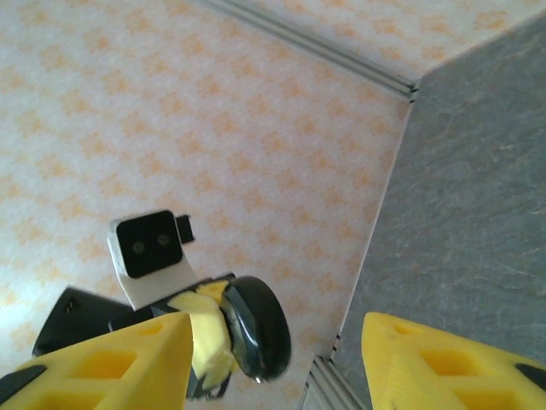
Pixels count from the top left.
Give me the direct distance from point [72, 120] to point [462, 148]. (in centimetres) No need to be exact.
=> 77 cm
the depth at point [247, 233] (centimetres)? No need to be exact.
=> 80 cm
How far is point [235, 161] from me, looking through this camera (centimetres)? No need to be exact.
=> 79 cm
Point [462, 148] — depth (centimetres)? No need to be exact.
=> 59 cm
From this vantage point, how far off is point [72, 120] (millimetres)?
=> 701 mm
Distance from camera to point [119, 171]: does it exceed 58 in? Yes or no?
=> No
